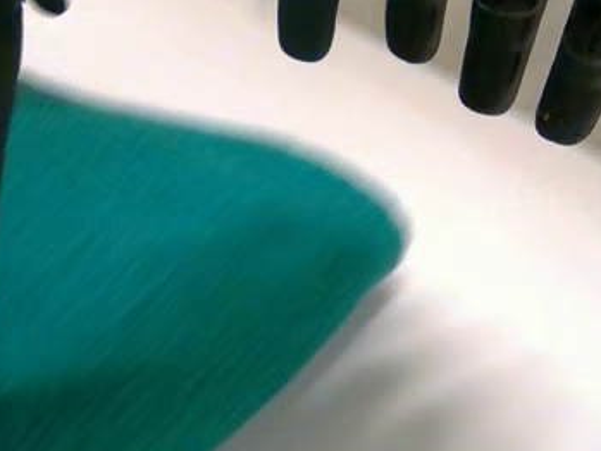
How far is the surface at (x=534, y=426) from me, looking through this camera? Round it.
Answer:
That's 27 cm.
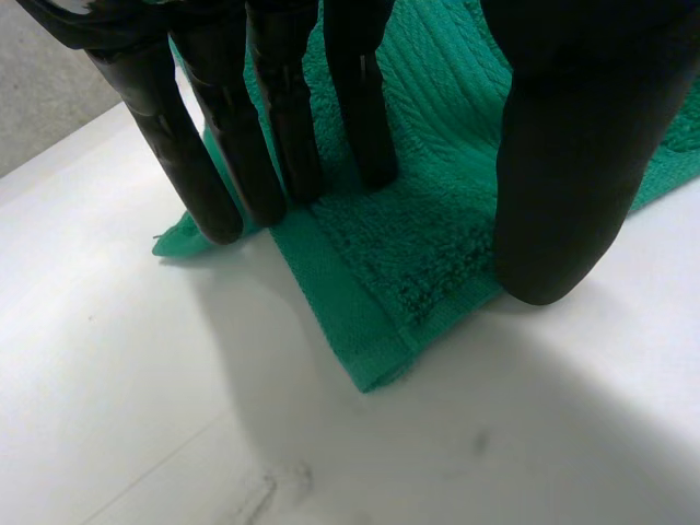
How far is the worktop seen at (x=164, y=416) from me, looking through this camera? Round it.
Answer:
That's 13 cm.
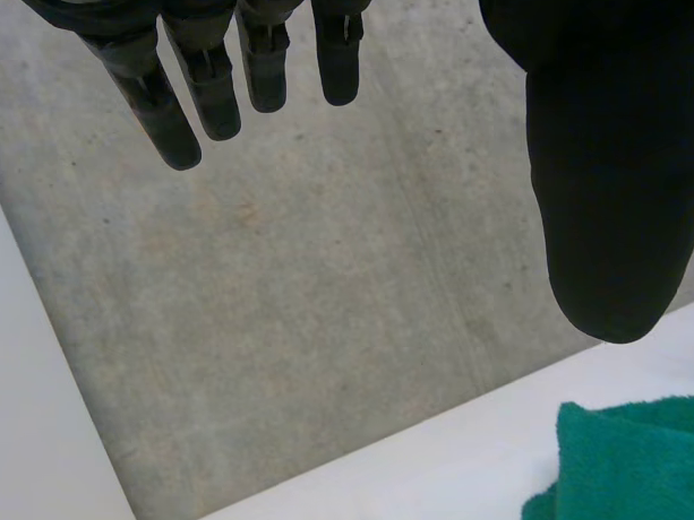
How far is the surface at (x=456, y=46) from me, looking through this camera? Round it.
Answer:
That's 71 cm.
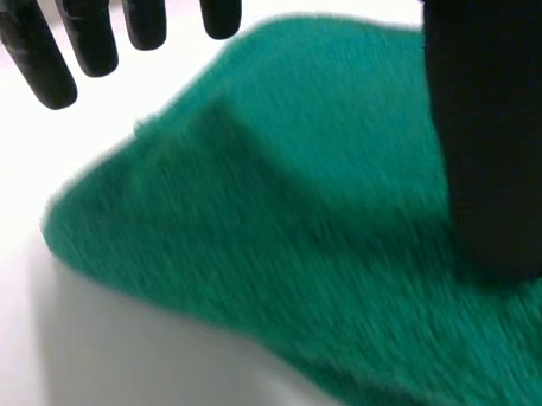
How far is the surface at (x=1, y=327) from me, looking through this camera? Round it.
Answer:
That's 24 cm.
